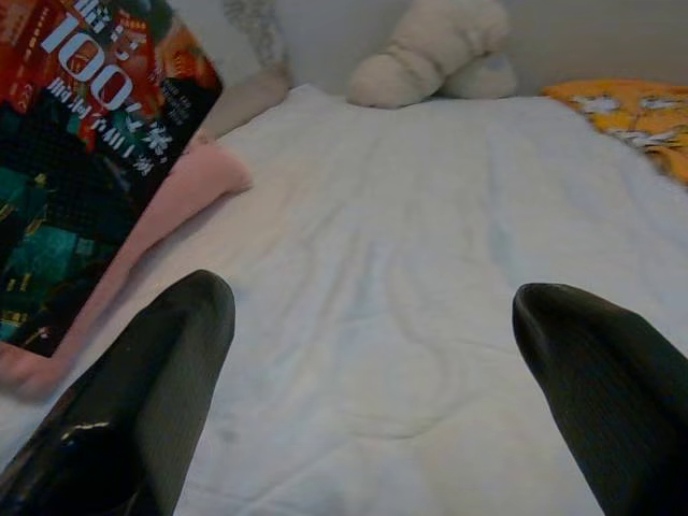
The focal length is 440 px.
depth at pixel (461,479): 0.262 m.
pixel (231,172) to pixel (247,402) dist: 0.357 m.
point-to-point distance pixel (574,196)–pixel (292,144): 0.488 m.
